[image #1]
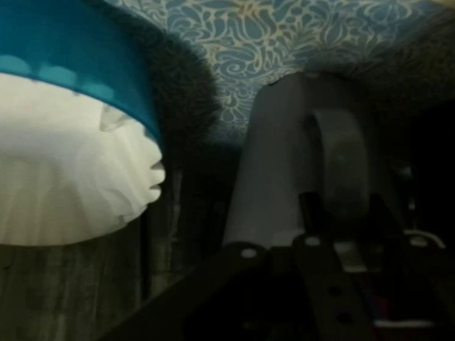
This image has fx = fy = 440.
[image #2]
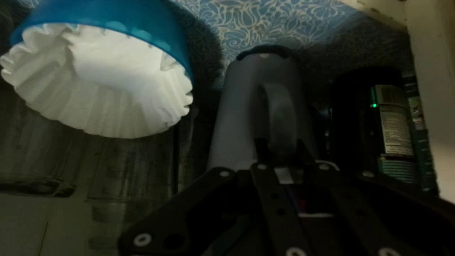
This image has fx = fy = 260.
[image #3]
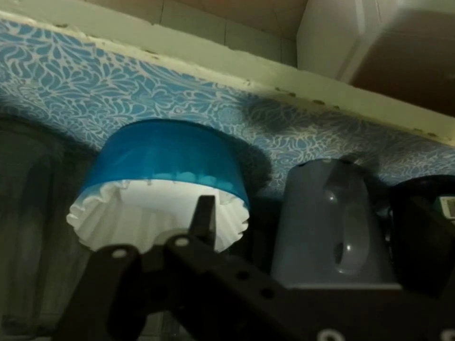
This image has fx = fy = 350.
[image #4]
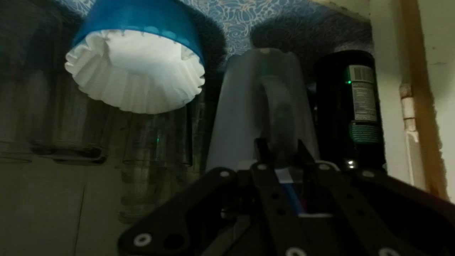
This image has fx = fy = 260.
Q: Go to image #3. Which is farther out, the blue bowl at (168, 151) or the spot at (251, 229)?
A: I'd go with the spot at (251, 229).
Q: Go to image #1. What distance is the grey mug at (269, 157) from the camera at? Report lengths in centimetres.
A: The grey mug at (269, 157) sits about 19.4 cm away.
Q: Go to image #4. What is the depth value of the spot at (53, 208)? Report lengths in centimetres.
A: Maybe 38.1 cm.
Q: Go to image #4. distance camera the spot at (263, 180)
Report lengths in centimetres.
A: 11.2 cm, roughly.
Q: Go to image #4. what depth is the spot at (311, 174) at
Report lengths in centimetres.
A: The depth is 12.3 cm.
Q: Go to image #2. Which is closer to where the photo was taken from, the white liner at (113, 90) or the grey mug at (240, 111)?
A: The grey mug, I think.
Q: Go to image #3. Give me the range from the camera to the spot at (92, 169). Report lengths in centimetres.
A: I'd estimate 23.1 cm.
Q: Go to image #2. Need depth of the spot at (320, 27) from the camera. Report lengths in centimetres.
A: Somewhere near 20.4 cm.
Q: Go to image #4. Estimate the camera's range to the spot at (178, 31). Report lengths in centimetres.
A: It's 21.9 cm away.
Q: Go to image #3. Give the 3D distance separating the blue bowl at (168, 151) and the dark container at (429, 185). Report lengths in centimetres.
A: roughly 22.9 cm
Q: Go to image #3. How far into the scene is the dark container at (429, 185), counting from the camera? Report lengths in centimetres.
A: Depth: 29.8 cm.
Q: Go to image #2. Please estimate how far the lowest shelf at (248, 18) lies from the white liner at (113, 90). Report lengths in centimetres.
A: Around 13.9 cm, point to point.
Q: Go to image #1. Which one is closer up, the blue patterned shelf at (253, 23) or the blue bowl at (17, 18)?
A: The blue bowl is the nearer one.
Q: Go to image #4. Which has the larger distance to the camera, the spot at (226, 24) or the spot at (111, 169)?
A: The spot at (111, 169), I'd say.
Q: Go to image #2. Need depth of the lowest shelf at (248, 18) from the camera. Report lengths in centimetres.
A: Around 19.8 cm.
